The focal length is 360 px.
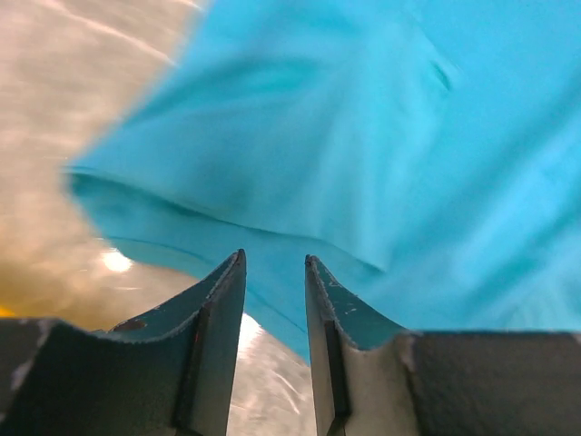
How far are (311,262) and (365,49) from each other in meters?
0.157

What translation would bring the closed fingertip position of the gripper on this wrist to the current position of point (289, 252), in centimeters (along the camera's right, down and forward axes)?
(0.6, 0.3, 8.0)

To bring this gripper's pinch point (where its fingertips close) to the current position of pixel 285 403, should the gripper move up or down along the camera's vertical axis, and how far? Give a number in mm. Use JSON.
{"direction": "down", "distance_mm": 110}

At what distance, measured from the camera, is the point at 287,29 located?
21.1 centimetres

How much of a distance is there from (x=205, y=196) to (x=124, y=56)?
0.088 m

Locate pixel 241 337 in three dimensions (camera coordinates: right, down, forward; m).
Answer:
(-0.031, 0.077, 0.232)

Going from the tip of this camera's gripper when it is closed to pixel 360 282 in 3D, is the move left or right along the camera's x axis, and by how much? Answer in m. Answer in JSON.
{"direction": "right", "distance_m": 0.055}

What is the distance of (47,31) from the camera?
7.28 inches

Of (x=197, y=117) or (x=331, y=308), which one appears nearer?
(x=331, y=308)

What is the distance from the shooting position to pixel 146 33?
0.640 ft

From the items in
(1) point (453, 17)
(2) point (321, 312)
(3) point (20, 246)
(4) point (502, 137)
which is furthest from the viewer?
(4) point (502, 137)

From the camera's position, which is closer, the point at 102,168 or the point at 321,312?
the point at 321,312

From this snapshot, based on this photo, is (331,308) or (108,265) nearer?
(331,308)

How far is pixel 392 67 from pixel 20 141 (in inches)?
8.78

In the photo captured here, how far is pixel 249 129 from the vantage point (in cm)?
21.4

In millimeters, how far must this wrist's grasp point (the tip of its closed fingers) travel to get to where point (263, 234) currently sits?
77

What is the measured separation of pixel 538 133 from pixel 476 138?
0.182 ft

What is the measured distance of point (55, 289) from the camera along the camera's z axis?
202mm

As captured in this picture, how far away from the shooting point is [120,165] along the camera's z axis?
0.200 meters

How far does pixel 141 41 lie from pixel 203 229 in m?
0.111

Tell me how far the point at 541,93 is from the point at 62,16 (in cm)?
31.4

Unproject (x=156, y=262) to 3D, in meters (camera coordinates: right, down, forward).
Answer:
(-0.080, 0.026, 0.213)

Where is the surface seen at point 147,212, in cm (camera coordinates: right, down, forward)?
(-8.3, -0.5, 20.7)

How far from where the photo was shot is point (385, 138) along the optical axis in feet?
0.773

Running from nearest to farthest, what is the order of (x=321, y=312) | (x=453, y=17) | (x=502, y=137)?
(x=321, y=312), (x=453, y=17), (x=502, y=137)

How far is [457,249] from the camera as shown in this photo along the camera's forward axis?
10.26 inches

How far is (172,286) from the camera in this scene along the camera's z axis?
0.217 meters
